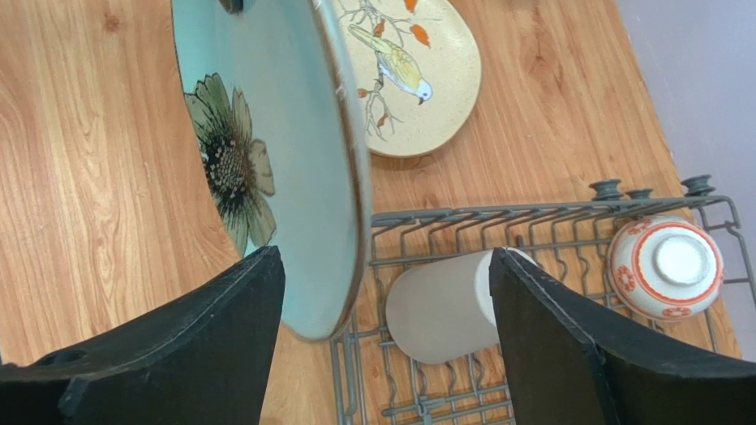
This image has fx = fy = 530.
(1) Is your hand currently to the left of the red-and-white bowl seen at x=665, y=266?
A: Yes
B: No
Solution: A
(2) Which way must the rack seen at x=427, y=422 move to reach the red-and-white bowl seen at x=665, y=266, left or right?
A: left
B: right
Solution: B
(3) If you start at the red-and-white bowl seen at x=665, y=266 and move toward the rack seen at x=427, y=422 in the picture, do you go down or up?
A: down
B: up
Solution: A
